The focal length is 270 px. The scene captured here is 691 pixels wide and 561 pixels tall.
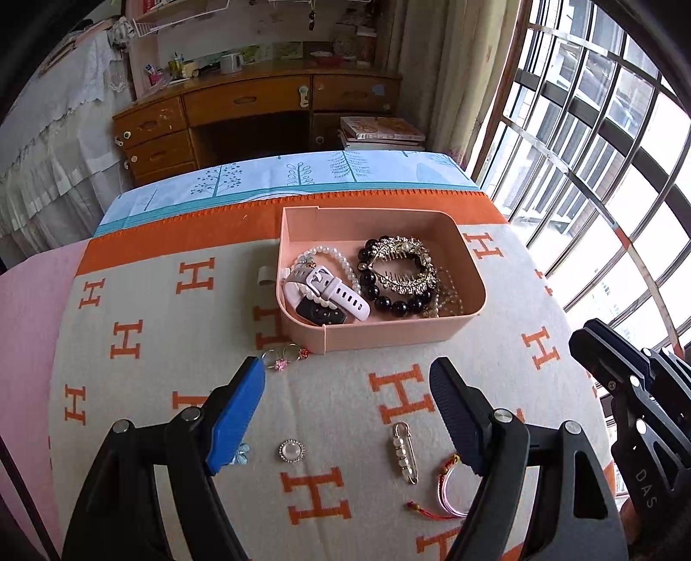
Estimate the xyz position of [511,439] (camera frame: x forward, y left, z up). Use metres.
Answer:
(0.058, -0.050, -0.043)

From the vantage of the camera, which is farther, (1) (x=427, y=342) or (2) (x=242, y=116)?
(2) (x=242, y=116)

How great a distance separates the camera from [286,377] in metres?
0.20

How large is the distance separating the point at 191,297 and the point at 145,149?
3.421 feet

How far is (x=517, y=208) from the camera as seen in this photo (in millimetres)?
685

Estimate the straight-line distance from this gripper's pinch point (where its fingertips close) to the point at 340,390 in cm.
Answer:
8.4

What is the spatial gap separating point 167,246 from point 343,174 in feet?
0.88

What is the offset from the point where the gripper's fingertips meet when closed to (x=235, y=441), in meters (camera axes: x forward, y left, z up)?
(-0.056, 0.036, -0.015)

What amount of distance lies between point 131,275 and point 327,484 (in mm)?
311

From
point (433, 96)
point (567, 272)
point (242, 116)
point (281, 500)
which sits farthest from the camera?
point (567, 272)

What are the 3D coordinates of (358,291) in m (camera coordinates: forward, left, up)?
(0.243, -0.013, 0.001)

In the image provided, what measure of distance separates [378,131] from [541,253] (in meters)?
1.21

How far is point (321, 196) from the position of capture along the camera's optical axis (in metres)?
0.33

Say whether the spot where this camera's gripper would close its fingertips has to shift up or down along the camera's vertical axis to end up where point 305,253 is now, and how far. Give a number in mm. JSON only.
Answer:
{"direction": "up", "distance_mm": 75}

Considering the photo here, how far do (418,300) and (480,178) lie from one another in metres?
0.88

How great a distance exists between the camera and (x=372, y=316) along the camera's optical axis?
236mm

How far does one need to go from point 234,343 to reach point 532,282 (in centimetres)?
34.9

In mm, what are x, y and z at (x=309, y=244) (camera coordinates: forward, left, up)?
(282, 38, 53)

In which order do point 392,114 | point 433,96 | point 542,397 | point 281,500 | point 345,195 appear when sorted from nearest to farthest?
1. point 281,500
2. point 542,397
3. point 345,195
4. point 433,96
5. point 392,114

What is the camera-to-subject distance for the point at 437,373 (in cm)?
10.7

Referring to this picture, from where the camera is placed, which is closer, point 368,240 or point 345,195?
point 368,240

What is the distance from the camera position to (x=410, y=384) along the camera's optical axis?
20.7 centimetres

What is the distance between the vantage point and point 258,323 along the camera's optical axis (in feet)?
0.75

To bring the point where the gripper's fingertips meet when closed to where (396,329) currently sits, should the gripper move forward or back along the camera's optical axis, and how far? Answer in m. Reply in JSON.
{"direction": "forward", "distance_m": 0.065}

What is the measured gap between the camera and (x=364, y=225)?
0.27 meters

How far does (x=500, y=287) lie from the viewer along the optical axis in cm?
27.1

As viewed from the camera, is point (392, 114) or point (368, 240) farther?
point (392, 114)
